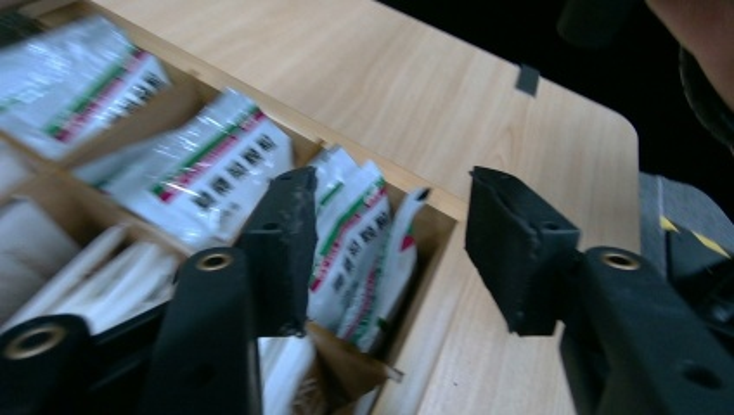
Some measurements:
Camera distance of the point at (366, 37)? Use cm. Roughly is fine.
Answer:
The depth is 35 centimeters.
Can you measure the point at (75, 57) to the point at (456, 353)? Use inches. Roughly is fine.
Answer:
Somewhere around 9 inches.
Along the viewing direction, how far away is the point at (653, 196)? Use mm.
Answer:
Roughly 1325 millimeters from the viewpoint.
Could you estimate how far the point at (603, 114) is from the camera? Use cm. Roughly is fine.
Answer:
36 centimeters or so.
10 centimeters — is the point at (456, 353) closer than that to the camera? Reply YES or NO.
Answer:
NO
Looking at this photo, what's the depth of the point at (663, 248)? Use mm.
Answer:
Its depth is about 1193 millimeters.
